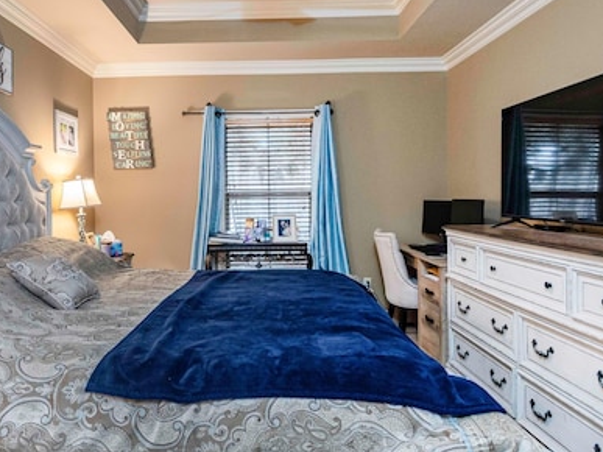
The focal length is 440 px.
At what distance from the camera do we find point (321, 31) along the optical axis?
364 centimetres

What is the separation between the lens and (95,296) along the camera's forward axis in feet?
6.81

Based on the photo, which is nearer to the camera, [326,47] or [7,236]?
[7,236]

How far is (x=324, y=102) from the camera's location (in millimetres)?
4234

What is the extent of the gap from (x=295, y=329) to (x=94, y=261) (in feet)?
5.30

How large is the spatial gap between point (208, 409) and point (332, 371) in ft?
1.19

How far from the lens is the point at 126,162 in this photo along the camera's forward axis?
13.3 feet

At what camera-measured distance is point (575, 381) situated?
2002 mm

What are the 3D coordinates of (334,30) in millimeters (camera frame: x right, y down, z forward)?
(254, -1626, 3646)

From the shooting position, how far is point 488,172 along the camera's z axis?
3.65 m

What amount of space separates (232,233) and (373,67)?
81.5 inches

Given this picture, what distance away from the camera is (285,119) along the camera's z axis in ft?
14.0

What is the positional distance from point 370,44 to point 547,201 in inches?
78.6

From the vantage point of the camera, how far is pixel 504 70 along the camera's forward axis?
338 centimetres

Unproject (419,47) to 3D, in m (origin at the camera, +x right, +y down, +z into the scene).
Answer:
(1.00, -1.55, 3.92)

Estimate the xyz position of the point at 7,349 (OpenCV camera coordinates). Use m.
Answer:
(-0.90, 0.38, 1.26)

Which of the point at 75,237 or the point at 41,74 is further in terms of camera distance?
the point at 75,237

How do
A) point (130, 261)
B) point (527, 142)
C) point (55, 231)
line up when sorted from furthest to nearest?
point (130, 261), point (55, 231), point (527, 142)

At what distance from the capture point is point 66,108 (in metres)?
3.38

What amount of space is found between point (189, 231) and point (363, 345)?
303 centimetres

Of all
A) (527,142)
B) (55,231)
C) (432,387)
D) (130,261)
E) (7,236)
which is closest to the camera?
(432,387)

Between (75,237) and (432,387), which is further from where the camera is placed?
(75,237)

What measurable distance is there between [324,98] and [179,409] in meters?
3.54
